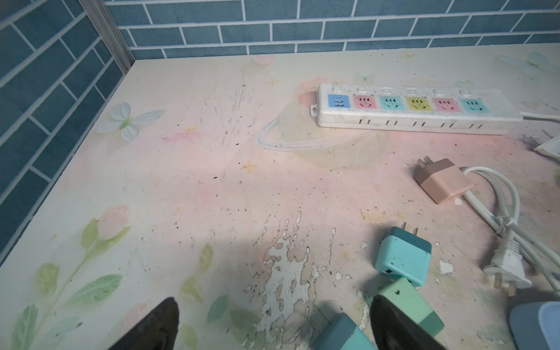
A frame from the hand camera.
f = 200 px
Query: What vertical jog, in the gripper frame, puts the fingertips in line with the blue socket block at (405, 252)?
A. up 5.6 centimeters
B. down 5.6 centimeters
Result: B.
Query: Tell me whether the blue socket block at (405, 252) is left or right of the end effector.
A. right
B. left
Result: A.
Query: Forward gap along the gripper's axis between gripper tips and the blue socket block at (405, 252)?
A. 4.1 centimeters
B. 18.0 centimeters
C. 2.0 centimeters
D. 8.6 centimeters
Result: D.
